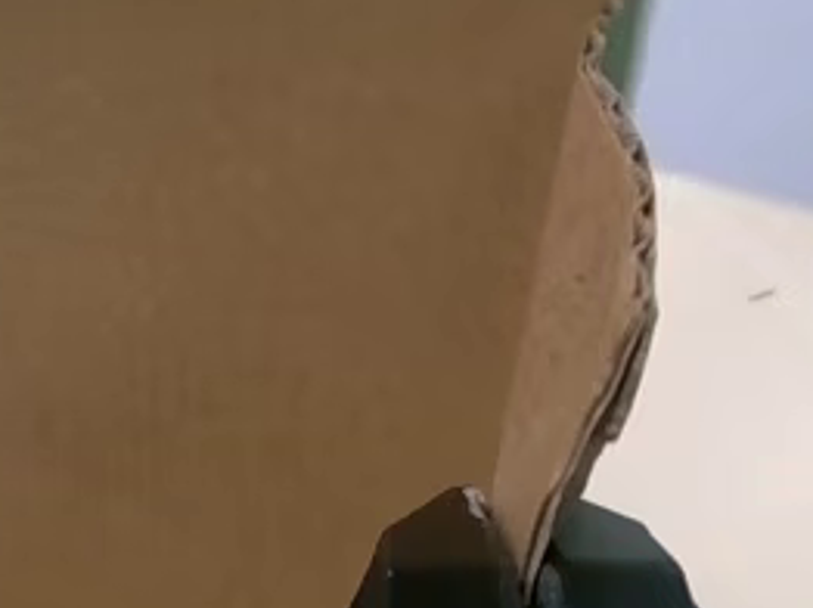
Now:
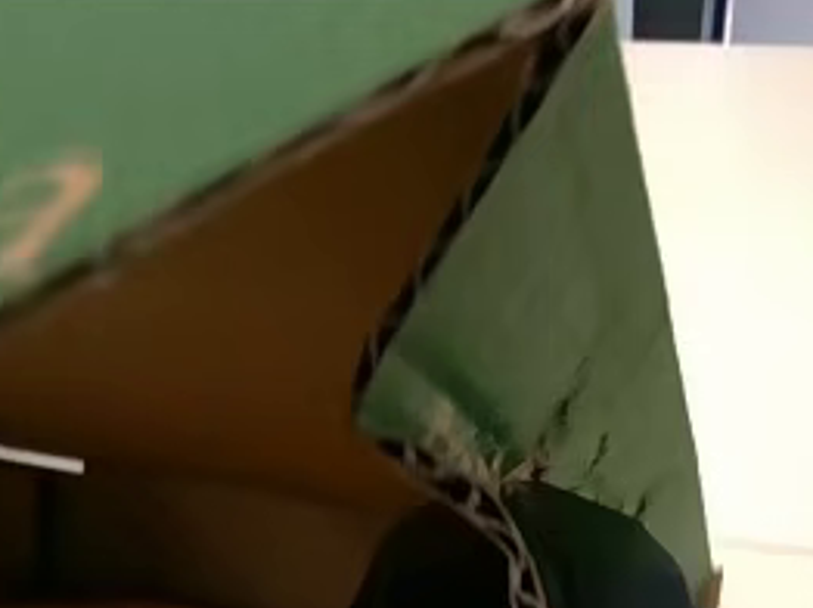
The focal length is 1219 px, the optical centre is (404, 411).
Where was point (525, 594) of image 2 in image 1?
on the gripper
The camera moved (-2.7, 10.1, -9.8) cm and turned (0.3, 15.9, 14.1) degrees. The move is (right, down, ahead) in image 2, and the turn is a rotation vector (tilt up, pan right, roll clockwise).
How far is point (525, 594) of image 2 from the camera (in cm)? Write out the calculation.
Match in image 1: it moves with the camera, so can't triangulate
Depth by eye ≈ 7.1 cm
